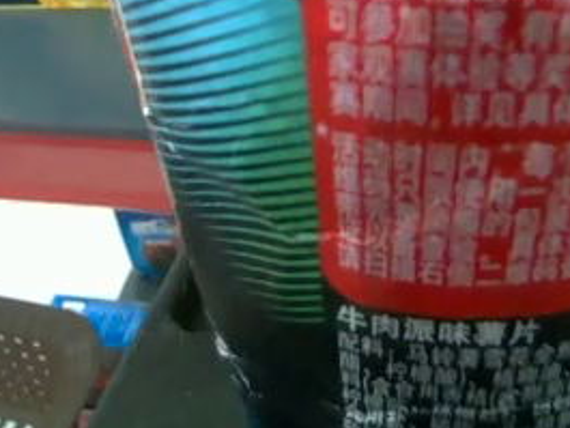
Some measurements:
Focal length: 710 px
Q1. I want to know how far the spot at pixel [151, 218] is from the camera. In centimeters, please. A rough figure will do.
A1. 70

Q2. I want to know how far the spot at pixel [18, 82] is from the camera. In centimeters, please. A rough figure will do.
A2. 41

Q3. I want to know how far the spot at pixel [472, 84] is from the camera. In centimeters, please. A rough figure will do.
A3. 4

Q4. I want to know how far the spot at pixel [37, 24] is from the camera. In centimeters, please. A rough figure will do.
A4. 44

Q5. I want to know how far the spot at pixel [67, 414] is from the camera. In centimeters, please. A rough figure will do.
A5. 33

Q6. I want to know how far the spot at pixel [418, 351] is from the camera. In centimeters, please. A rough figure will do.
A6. 6

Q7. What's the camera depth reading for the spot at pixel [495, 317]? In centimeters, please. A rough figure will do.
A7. 6

